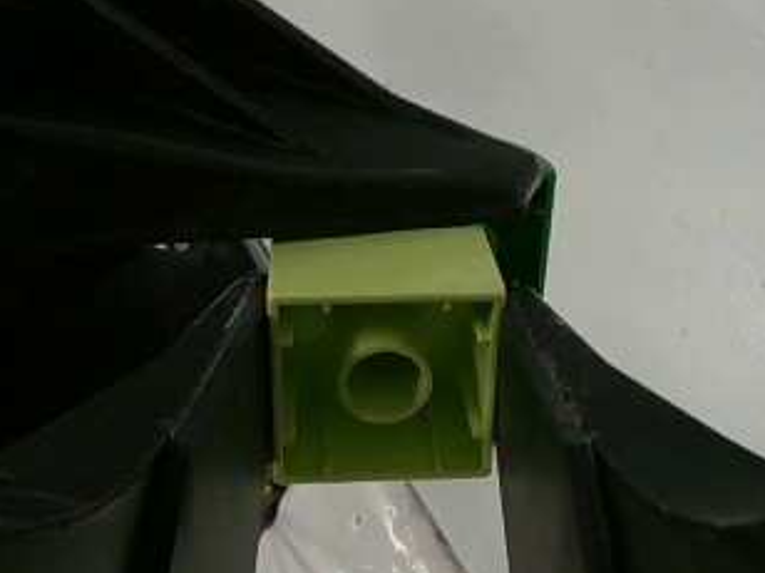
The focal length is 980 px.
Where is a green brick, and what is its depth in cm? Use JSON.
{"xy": [383, 318], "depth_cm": 13.4}
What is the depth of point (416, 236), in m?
0.145
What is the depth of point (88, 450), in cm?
8.3
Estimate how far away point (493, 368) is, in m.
0.133
